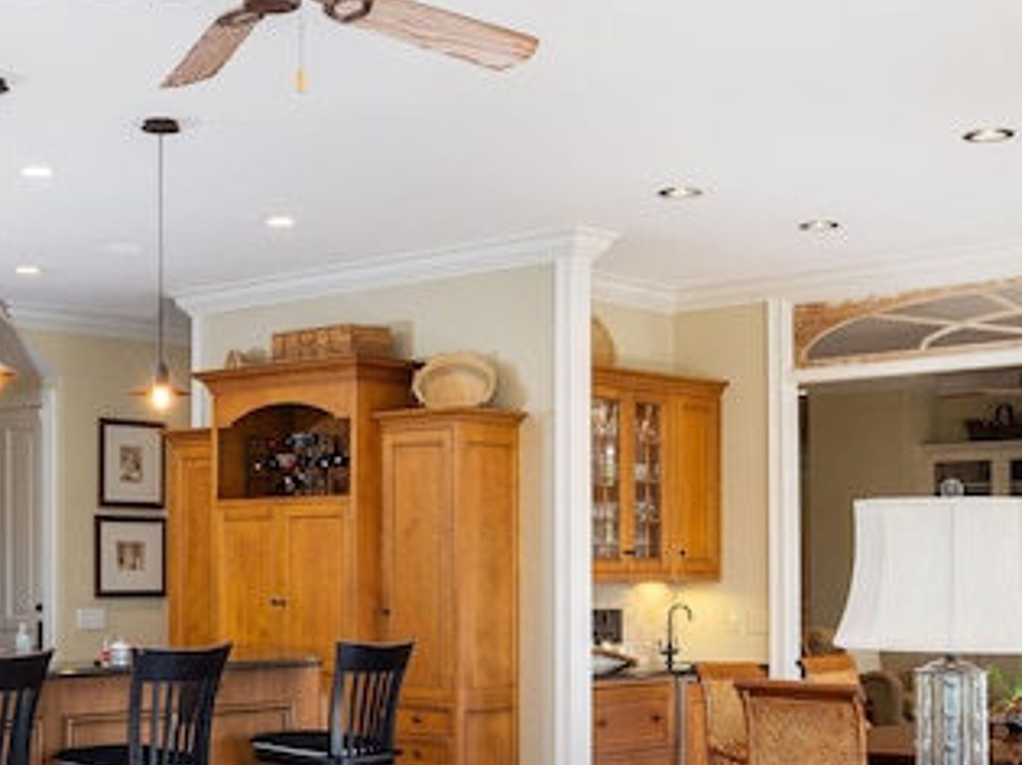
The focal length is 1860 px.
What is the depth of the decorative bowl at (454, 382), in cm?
806.2
